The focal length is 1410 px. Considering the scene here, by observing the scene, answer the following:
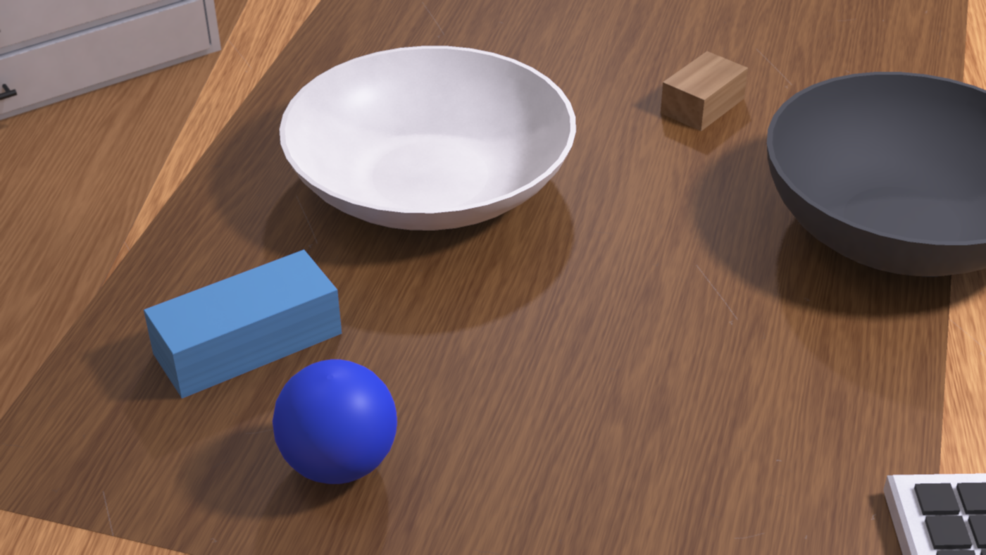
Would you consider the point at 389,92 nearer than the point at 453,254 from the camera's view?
No

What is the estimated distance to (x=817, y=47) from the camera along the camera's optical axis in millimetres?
951

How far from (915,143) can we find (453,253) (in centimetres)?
28.5

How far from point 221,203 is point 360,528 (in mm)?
261

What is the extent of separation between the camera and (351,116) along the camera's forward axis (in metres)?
0.86

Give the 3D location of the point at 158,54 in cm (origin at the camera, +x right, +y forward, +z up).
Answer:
(-59.5, 251.3, 39.7)

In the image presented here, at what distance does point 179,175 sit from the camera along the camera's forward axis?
84.4 centimetres

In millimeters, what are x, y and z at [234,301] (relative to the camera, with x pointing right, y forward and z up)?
(-130, 709, -12)

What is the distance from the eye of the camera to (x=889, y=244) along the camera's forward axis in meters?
0.72

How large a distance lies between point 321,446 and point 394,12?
0.45 m

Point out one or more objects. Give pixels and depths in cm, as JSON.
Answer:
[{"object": "ball", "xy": [334, 421], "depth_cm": 62.0}, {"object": "block", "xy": [703, 90], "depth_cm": 86.9}]

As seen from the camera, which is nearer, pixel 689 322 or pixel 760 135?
pixel 689 322

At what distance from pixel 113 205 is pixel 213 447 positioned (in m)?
1.64

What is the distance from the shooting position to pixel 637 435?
679 mm

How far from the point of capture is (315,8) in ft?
3.27

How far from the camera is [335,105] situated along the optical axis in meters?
0.86

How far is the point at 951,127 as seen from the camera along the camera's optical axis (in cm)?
82.9

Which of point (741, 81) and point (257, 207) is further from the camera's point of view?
point (741, 81)
